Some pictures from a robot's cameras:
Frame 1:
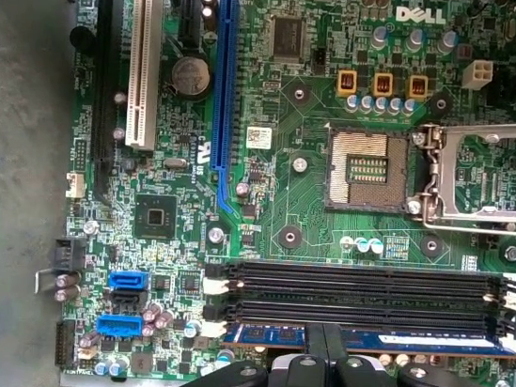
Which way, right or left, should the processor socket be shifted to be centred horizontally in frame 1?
left

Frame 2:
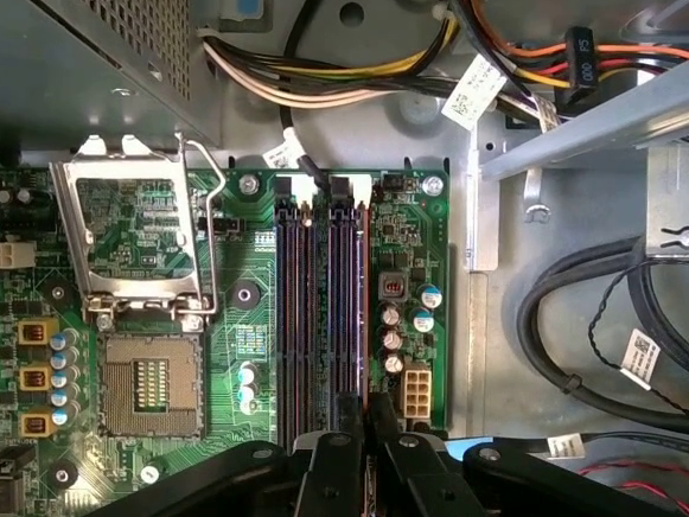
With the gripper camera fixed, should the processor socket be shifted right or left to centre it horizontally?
right

